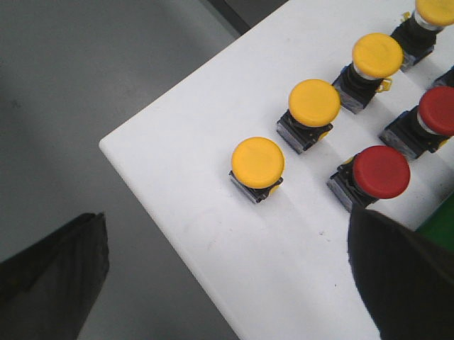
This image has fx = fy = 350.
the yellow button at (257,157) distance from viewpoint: 24.8 cm
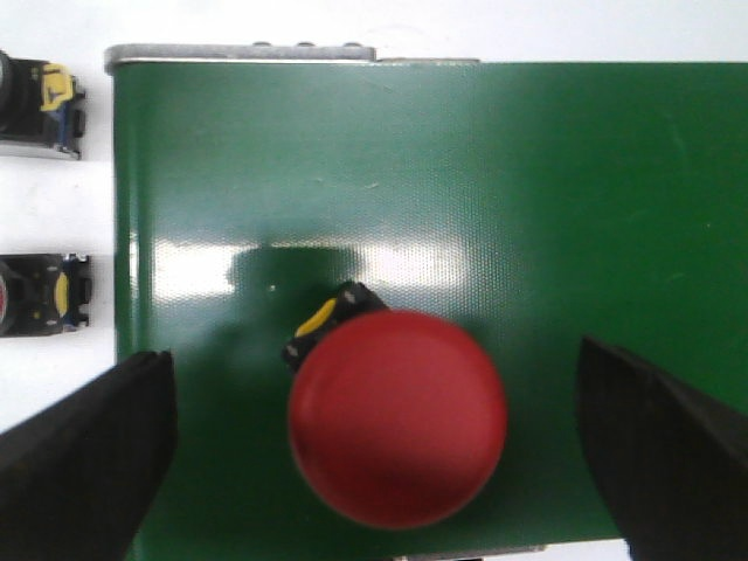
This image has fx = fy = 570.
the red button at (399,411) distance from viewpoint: 11.2 cm
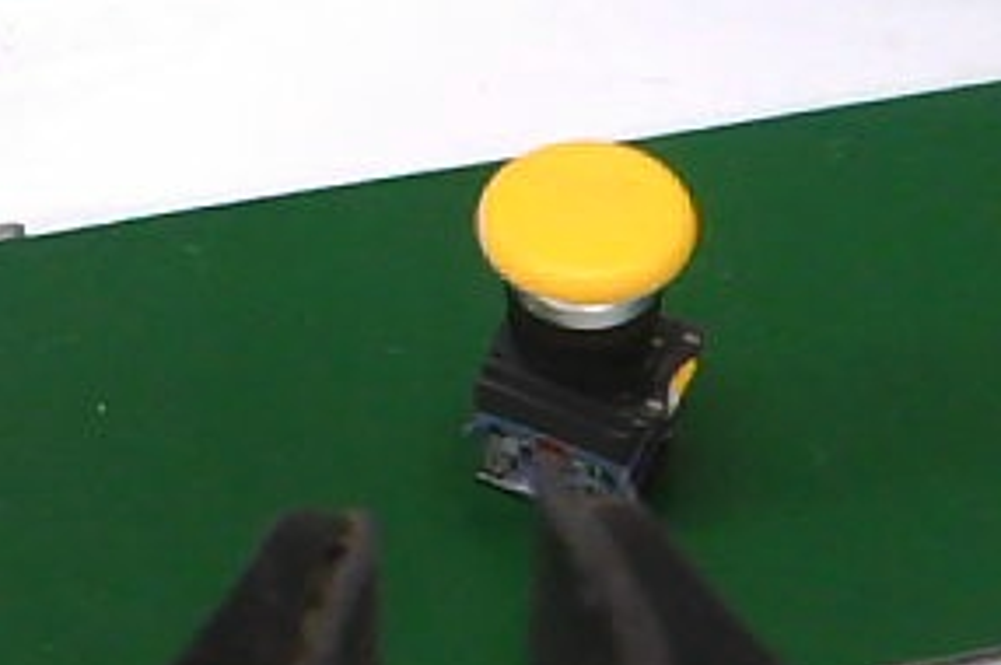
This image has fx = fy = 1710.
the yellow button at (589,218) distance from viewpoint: 30.0 cm
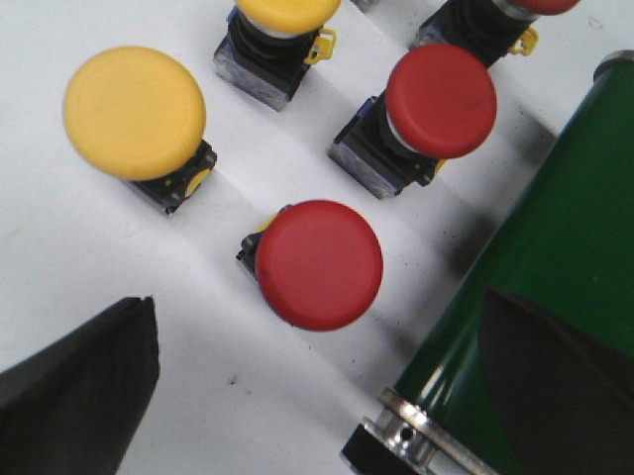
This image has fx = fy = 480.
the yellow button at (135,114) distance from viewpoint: 13.6 cm
